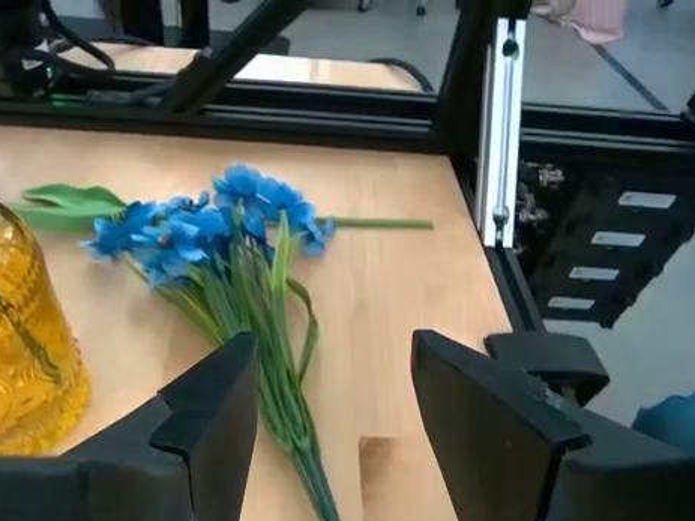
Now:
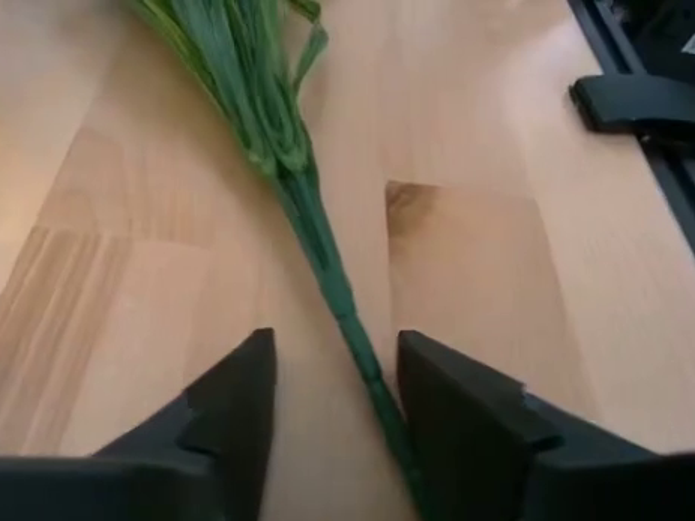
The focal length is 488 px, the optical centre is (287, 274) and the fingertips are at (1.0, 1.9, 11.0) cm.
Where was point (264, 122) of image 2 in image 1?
[284, 416]
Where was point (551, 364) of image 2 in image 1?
out of view
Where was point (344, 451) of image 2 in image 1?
out of view
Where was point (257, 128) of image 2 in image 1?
[280, 420]
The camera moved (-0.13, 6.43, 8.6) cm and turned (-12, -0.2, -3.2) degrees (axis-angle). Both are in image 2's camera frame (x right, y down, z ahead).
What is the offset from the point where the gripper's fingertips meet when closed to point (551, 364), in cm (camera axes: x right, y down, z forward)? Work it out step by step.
Match in image 1: out of view, so can't triangulate
Depth ≈ 11.8 cm
Right of the camera = (x − centre x) × depth / focal length = (551 − 287) × 11.8 / 488 = 6.4 cm
Down from the camera = (y − centre y) × depth / focal length = (364 − 274) × 11.8 / 488 = 2.2 cm
From the fingertips = (right, down, depth) − fingertips = (6.4, 2.2, 11.8) − (1.0, 1.9, 11.0) = (5.4, 0.3, 0.8) cm
Between the fingers? no
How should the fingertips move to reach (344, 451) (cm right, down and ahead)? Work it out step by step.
Match in image 1: out of view, so can't triangulate
Depth ≈ 10.2 cm
Right of the camera = (x − centre x) × depth / focal length = (344 − 287) × 10.2 / 488 = 1.2 cm
Down from the camera = (y − centre y) × depth / focal length = (451 − 274) × 10.2 / 488 = 3.7 cm
From the fingertips = (right, down, depth) − fingertips = (1.2, 3.7, 10.2) − (1.0, 1.9, 11.0) = (0.2, 1.8, -0.8) cm
Between the fingers? maybe
